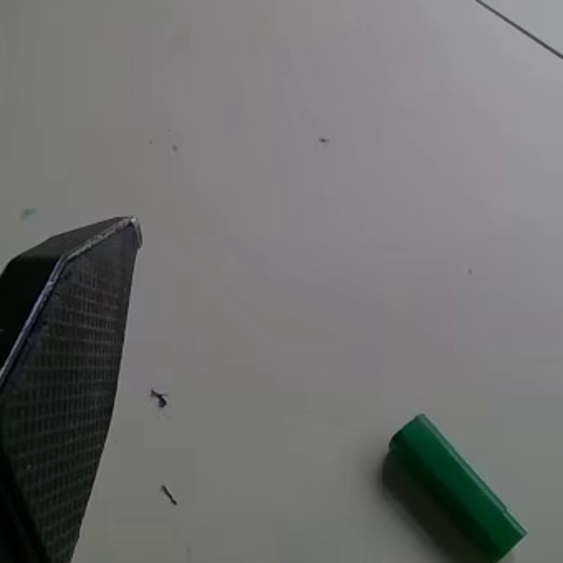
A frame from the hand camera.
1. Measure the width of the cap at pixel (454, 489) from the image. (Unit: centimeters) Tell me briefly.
It's about 1.1 centimetres across.
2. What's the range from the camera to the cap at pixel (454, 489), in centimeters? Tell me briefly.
Its depth is about 14.5 centimetres.
